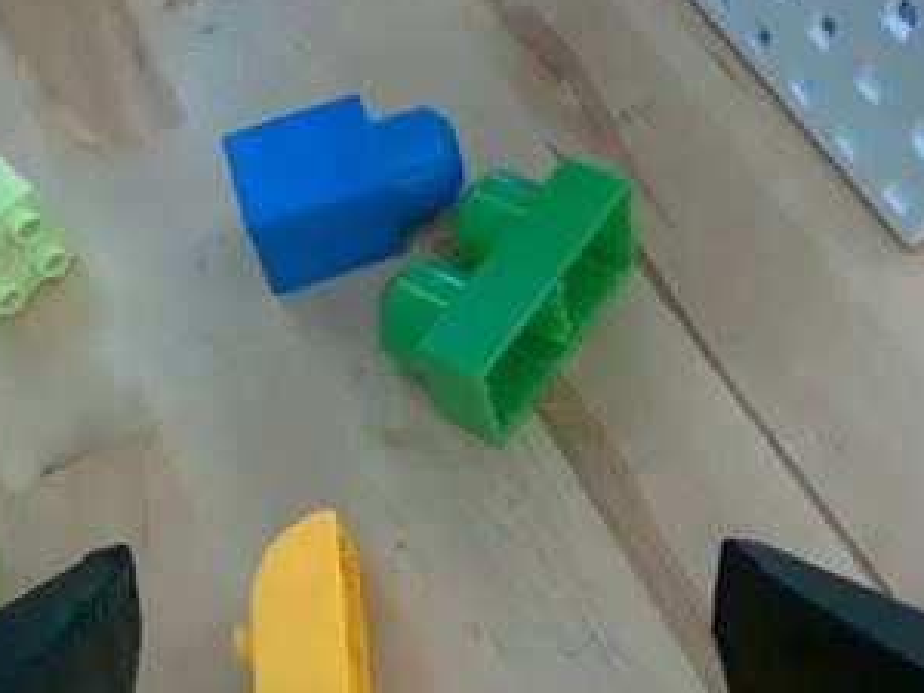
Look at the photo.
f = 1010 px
Any idea how wide the blue brick seen at (343, 177) is?
(A) 27 mm (B) 58 mm
Answer: (B)
